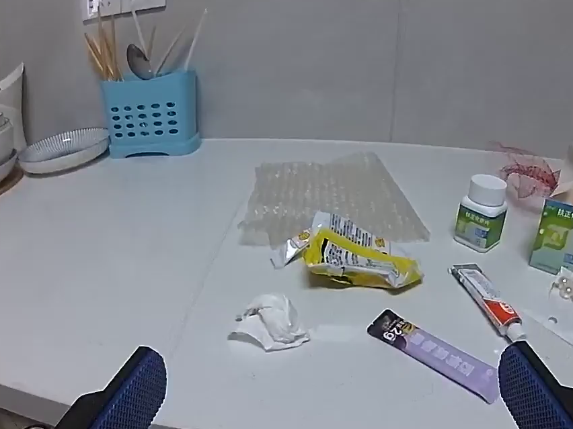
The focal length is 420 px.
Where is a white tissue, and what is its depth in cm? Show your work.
Pixel: (268, 320)
Edges: (243, 310), (309, 335)
Span in pixels = √((309 − 243)² + (335 − 310)²) = 71 px
Actual span ≈ 5.0 cm
Depth = focal length × actual span ÷ span in pixels = 420 × 5.0 ÷ 71 = 29.6 cm
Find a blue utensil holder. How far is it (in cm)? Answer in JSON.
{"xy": [149, 114], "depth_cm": 57.5}
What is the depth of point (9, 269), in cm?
33.3
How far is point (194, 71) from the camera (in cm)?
59.1
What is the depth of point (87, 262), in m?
0.352
